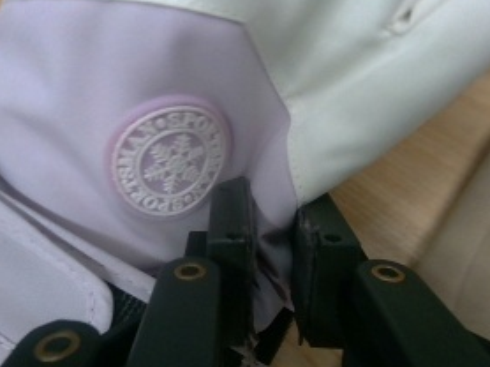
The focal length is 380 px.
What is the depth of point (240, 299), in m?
0.076
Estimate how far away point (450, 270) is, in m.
0.116
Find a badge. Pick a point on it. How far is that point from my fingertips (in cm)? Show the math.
Where the fingertips would meet: at (258, 217), depth ≈ 11.2 cm
Badge: at (170, 161), depth ≈ 8.7 cm
Ahead = object depth − fingertip depth = 8.7 − 11.2 = -2.5 cm
Right of the fingertips ≈ -2.2 cm
Down from the fingertips ≈ -1.4 cm
Straight-line distance = √(ahead² + right² + down²) = √((-2.5)² + (-2.2)² + (-1.4)²) = 3.6 cm
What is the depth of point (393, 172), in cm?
12.9
